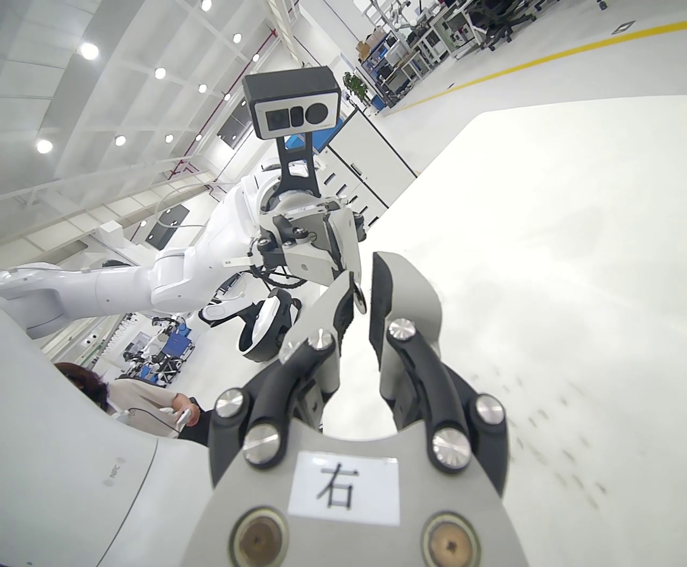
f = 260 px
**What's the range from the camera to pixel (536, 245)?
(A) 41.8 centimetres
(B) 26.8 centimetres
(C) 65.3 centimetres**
B

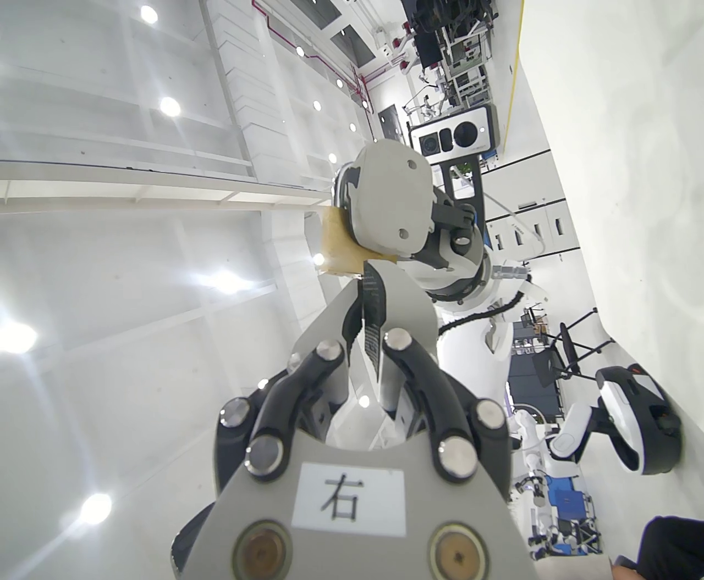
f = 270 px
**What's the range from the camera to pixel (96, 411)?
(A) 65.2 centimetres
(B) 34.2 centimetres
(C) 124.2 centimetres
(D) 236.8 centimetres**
D

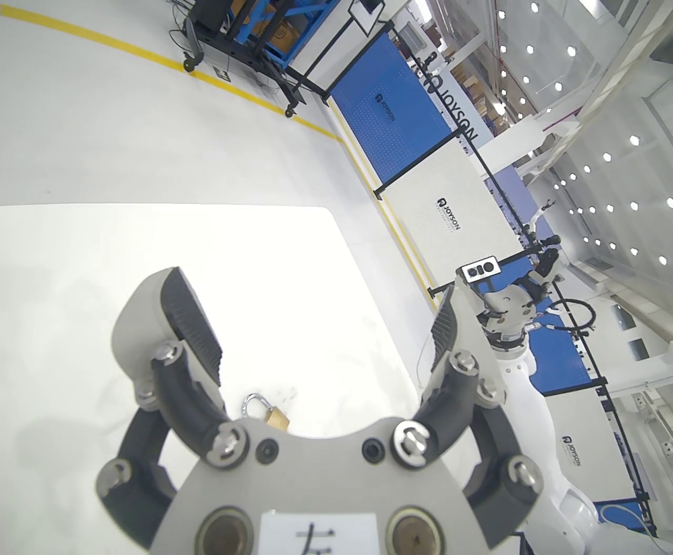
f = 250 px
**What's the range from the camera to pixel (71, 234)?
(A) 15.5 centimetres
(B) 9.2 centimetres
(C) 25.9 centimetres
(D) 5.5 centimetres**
C

